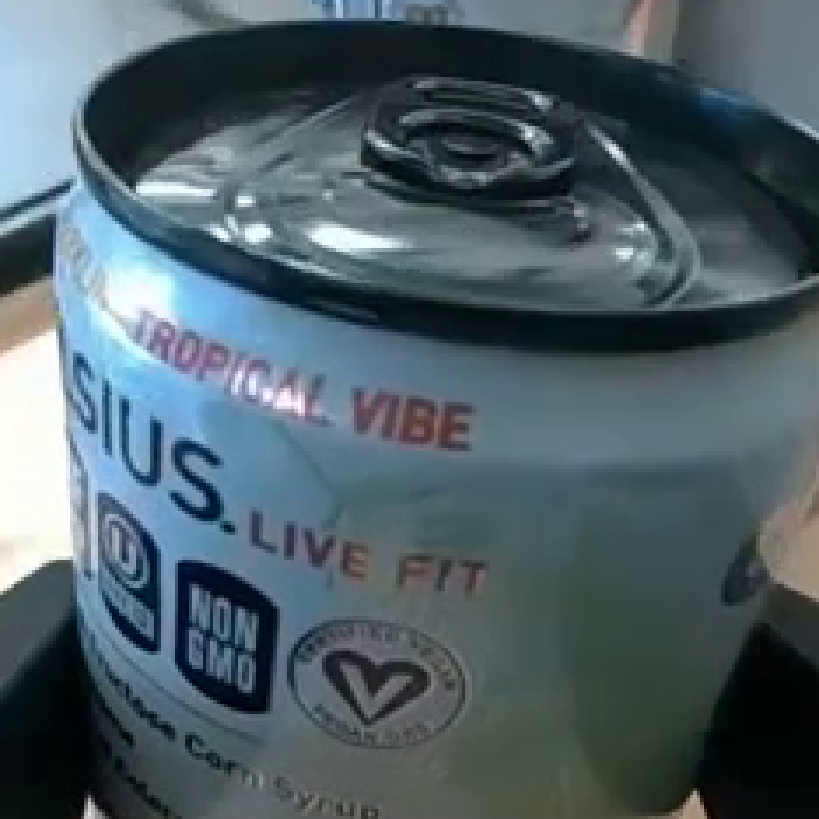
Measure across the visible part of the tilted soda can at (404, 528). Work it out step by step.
True size ≈ 4.5 cm
Edges: (75, 528), (768, 528)
Size in the image = 768 − 75 = 693 px
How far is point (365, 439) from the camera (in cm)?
6.1
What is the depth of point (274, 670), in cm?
7.0
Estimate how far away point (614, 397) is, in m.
0.060
